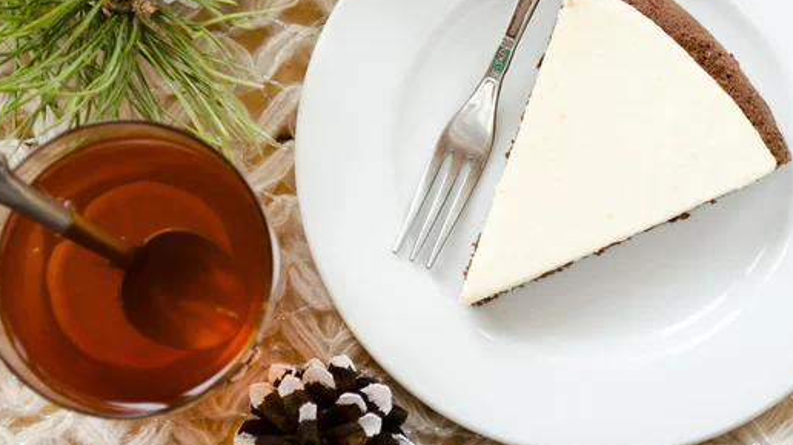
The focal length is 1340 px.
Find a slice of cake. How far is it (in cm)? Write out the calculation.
Location: (618, 131)
Edge pixels: (480, 303), (704, 29)
Size in pixels = sqrt((704 - 480)^2 + (303 - 29)^2) = 354 px
True size: about 11.6 cm
Depth = focal length * true size / size in pixels = 1340 * 11.6 / 354 = 43.9 cm
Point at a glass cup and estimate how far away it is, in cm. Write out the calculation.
Location: (69, 324)
Edge pixels: (29, 385), (217, 152)
Size in pixels = sqrt((217 - 29)^2 + (385 - 152)^2) = 299 px
True size: about 8.4 cm
Depth = focal length * true size / size in pixels = 1340 * 8.4 / 299 = 37.6 cm
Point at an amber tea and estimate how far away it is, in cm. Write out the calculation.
Location: (86, 286)
Edge pixels: (59, 393), (200, 145)
Size in pixels = sqrt((200 - 59)^2 + (393 - 145)^2) = 285 px
True size: about 8.3 cm
Depth = focal length * true size / size in pixels = 1340 * 8.3 / 285 = 39.0 cm
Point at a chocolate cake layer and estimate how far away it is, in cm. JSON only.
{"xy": [687, 42], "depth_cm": 44.1}
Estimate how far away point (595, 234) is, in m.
0.442
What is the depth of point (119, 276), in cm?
39.6
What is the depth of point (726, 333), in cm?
44.9
